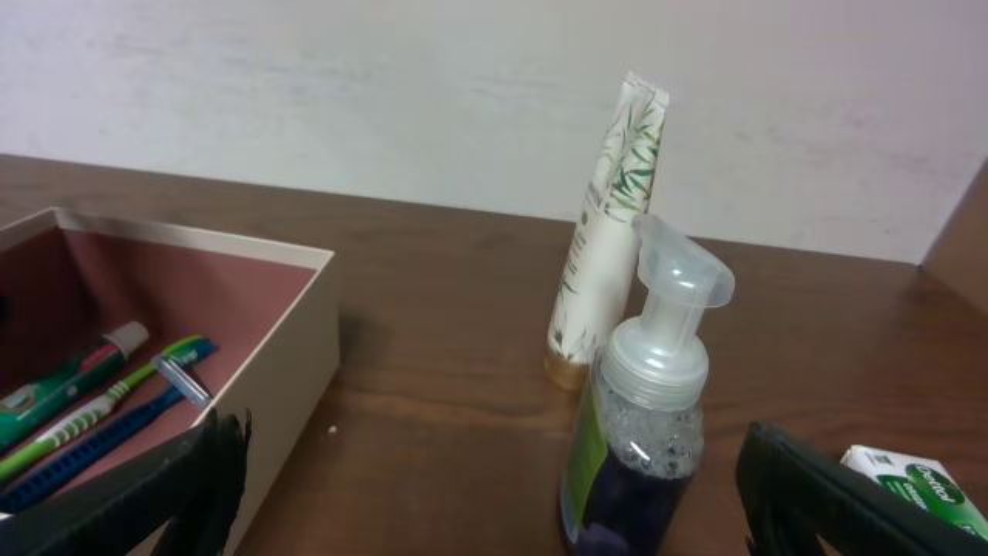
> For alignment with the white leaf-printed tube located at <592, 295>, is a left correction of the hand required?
No.
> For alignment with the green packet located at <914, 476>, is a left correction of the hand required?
No.
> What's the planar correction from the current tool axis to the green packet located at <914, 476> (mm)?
Right 242 mm; down 151 mm.
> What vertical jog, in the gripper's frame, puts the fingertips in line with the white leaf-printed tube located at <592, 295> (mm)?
Down 73 mm.
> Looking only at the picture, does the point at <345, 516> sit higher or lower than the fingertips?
Lower.
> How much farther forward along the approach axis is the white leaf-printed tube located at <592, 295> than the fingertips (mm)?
~213 mm.
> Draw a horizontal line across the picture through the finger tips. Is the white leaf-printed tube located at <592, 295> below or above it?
Above.
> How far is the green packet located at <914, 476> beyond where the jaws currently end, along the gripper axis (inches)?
~5.5 in.
